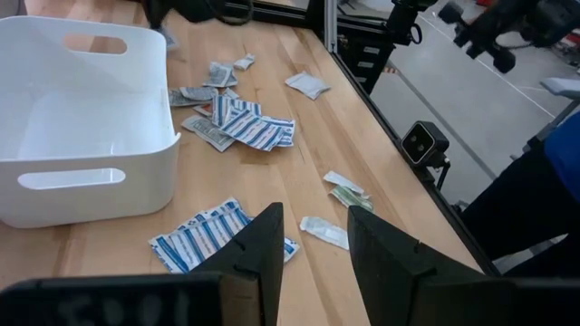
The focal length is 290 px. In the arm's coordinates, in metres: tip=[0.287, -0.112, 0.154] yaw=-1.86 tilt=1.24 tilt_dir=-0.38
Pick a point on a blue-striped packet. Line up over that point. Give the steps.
Blue-striped packet: at (250, 130)
Spot straight below the gripper: below the image
Offset right in the image ≈ -0.031 m
Offset up in the image ≈ 0.224 m
Image right, in the arm's axes = (cos(yaw), sin(yaw)) = (cos(-1.86), sin(-1.86)) = (-0.285, -0.958)
Image up, in the arm's axes = (-sin(yaw), cos(yaw)) = (0.958, -0.285)
Move = offset right × image right + offset up × image up = -0.031 × (-0.285, -0.958) + 0.224 × (0.958, -0.285) = (0.223, -0.034) m
Target = tip + move = (0.287, -0.112) + (0.223, -0.034) = (0.510, -0.146) m
Distance to move = √(0.223² + (-0.034)²) = 0.226 m
Lined up already (within 0.02 m)? 0.226 ≥ 0.02, so no
